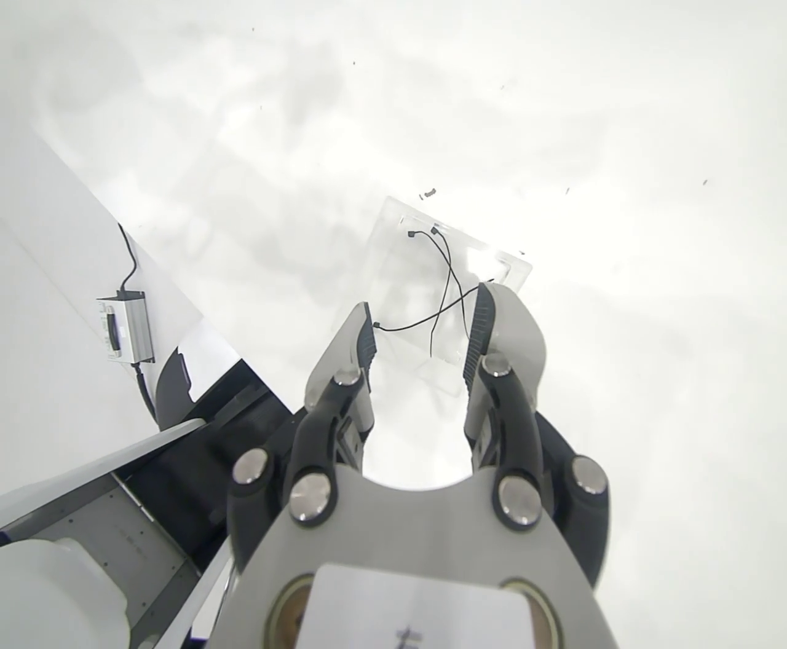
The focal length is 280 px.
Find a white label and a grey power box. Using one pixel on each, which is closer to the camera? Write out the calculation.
White label: at (356, 607), depth ≈ 4.4 cm
Grey power box: at (124, 314), depth ≈ 100.7 cm
Depths: 4.4 < 100.7
Answer: white label
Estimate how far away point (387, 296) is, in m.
0.210
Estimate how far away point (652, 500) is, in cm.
20.3
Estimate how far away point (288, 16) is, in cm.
18.8
